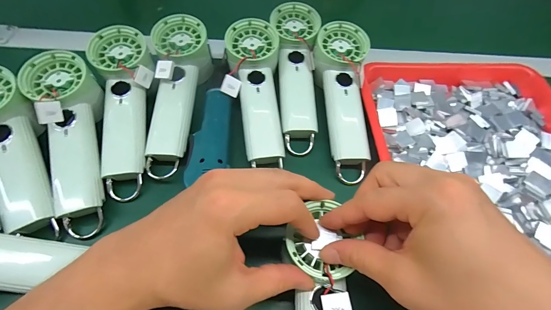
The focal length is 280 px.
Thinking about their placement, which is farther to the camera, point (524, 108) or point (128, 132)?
point (524, 108)

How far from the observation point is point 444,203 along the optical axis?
5.74 inches

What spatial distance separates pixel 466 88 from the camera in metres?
0.372

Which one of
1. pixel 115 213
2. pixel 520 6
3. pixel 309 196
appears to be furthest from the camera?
pixel 520 6

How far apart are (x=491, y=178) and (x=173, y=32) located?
0.393m

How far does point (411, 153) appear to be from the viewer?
1.013 ft

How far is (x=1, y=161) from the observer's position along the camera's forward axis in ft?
0.855

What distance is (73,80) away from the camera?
294 millimetres

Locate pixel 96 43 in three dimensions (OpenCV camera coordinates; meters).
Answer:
(-0.201, -0.124, 0.312)

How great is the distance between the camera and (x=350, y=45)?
34.6 cm

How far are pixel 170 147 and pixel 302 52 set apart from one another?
0.641ft

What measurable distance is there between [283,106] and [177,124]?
122 millimetres

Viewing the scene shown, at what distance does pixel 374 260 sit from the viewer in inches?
7.07

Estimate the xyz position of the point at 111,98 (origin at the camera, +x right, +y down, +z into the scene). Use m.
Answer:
(-0.180, -0.061, 0.305)

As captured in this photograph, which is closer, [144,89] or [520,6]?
[144,89]

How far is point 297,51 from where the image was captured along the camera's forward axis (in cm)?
34.9

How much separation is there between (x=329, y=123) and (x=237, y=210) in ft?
0.627

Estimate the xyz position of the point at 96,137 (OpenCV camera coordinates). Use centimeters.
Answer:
(-18.8, -1.9, 29.3)

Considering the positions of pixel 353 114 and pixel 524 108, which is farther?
pixel 524 108

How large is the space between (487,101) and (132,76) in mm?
440

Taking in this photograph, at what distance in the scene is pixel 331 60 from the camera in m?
0.330

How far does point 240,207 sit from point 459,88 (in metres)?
0.361

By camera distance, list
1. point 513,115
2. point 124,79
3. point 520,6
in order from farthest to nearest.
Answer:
point 520,6 → point 513,115 → point 124,79
